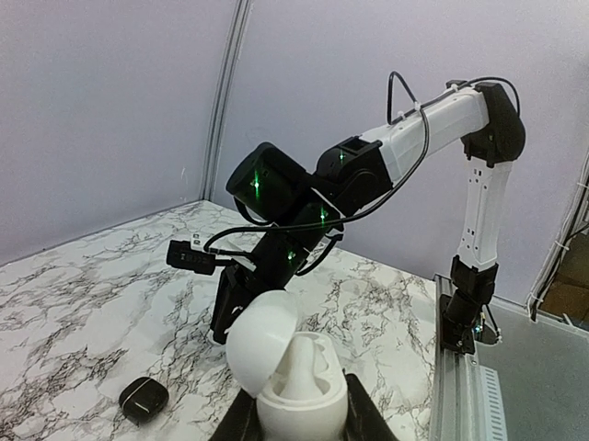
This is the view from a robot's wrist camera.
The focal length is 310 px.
Query: For this image, determine the depth of the point at (244, 44).
1. 0.495m 2. 2.166m 3. 0.810m 4. 1.325m
Result: 3. 0.810m
Query: Tell me if the point at (269, 420) is beyond 0.14m from the camera.
1. Yes 2. No
Result: 2. No
Query: From this vantage point, how far off is the point at (248, 427)?
1. 0.035m 2. 0.070m 3. 0.138m 4. 0.275m
Result: 2. 0.070m
Query: How far is the point at (109, 274) from me, looking through this camera?
1. 0.467m 2. 0.232m
Result: 1. 0.467m
Query: Give the depth of the point at (59, 271) relative to the camera.
1. 0.428m 2. 0.848m 3. 0.216m 4. 0.109m
Result: 1. 0.428m
Query: Guess how far the point at (198, 79) is from the lens.
1. 0.762m 2. 0.433m
Result: 1. 0.762m
Query: Straight-line distance, the point at (269, 420) to the point at (198, 79)?
1. 0.875m 2. 0.502m
Result: 1. 0.875m
